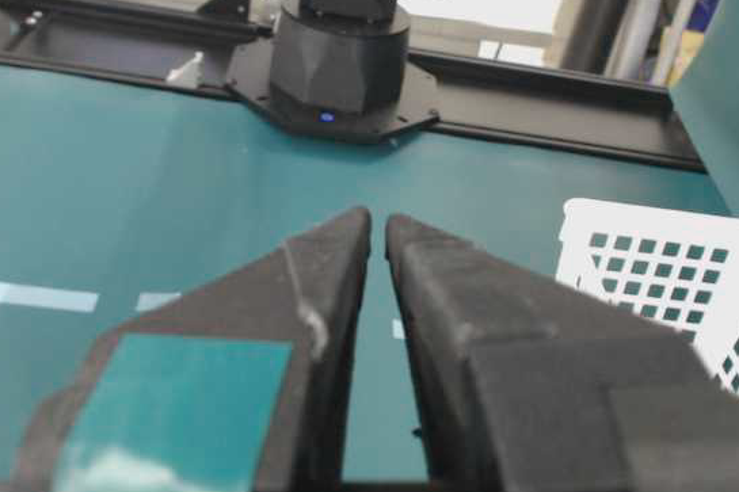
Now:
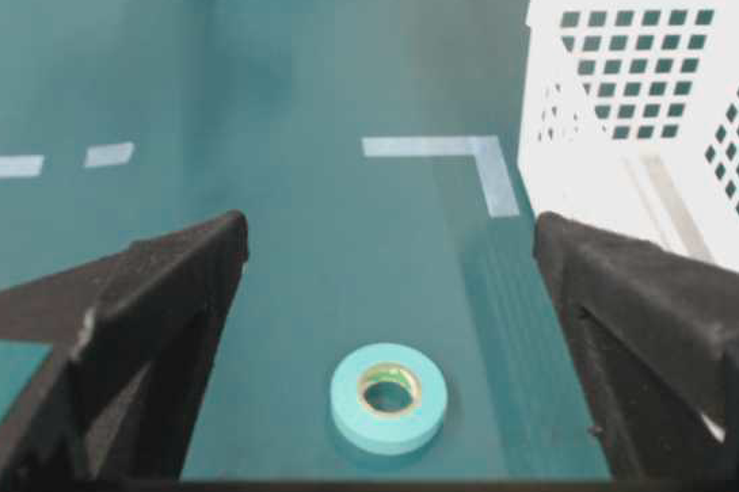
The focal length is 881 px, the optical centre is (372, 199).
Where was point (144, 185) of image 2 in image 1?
hidden
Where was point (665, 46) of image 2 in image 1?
[681, 277]
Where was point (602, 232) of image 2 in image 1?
moved
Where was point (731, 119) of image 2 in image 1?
[738, 353]
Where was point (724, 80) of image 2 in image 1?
[733, 316]
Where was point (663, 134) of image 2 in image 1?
hidden
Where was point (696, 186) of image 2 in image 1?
hidden
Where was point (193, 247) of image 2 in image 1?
on the gripper
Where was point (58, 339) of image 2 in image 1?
on the gripper
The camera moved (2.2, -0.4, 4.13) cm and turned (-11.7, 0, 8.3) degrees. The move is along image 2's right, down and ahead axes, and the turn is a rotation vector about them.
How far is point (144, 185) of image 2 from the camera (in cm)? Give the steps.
In image 1: hidden, so can't triangulate
Estimated depth ≈ 51.1 cm
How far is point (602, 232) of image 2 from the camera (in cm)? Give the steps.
In image 1: it moved, so can't triangulate
Estimated depth ≈ 13.3 cm
